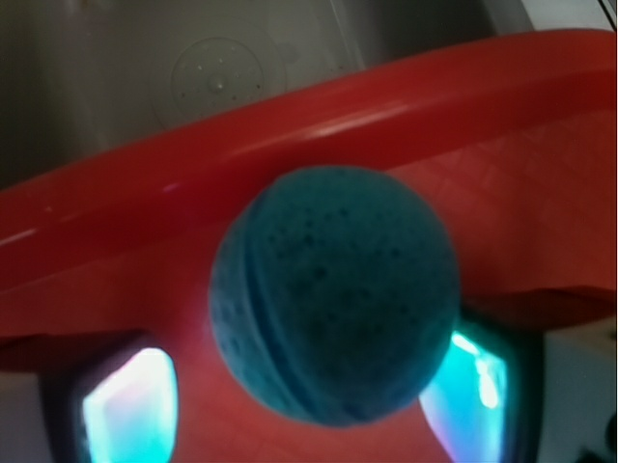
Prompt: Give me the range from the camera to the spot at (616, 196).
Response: About 9.6 cm

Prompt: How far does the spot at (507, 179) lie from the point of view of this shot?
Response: About 9.5 cm

